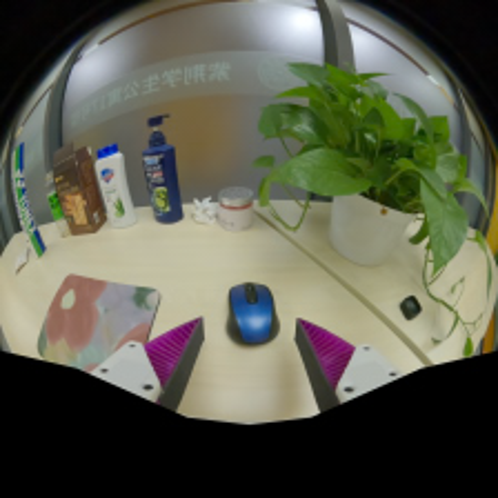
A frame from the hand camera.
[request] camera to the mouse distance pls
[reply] Roughly 7.9 inches.
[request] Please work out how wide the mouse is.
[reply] It measures about 2.0 inches.
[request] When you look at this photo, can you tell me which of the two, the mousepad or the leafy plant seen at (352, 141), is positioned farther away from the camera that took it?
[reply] The leafy plant, I'd say.
